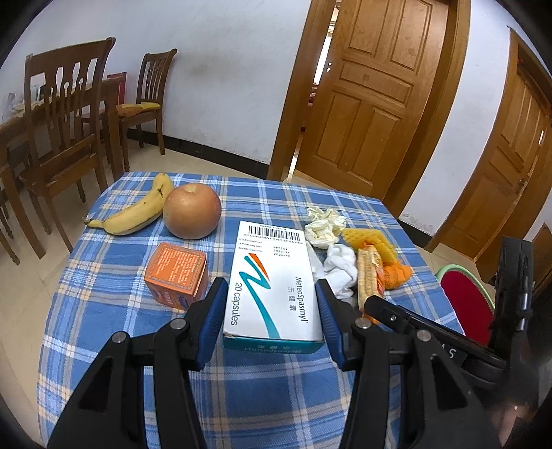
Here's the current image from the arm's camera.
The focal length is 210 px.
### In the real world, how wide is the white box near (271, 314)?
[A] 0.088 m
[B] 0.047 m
B

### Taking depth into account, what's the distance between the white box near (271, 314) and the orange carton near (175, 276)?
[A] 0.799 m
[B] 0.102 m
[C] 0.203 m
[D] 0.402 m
B

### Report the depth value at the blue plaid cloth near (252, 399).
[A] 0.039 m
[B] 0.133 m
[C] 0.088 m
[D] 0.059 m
B

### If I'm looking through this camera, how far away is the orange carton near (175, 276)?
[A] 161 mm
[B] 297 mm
A

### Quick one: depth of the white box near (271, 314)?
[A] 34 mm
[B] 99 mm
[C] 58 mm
B

